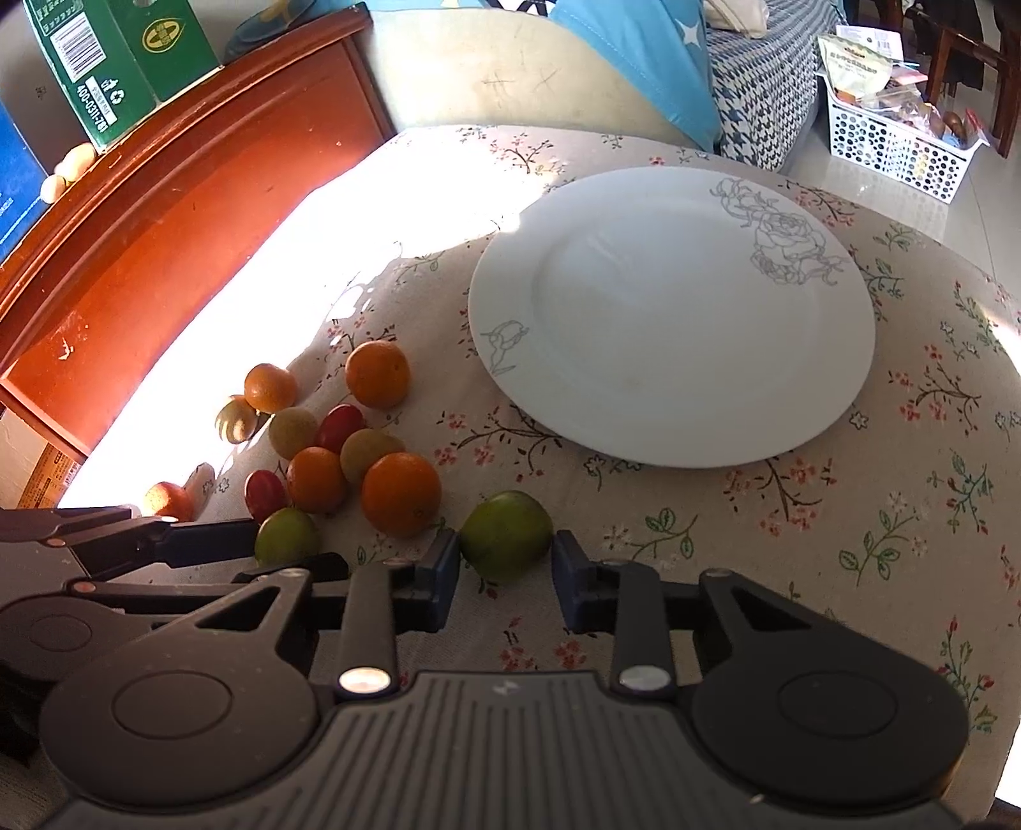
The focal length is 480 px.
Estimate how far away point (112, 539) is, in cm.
13.2
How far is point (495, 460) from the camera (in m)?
0.201
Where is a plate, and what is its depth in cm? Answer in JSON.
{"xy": [664, 315], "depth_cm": 21.5}
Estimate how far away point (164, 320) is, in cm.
32.7
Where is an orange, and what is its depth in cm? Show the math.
Location: (402, 491)
Edge pixels: (401, 452), (401, 537)
Size in pixels = 537 - 452 = 85 px
Actual size ≈ 3.4 cm
Depth = focal length * actual size / size in pixels = 480 * 3.4 / 85 = 19.2 cm
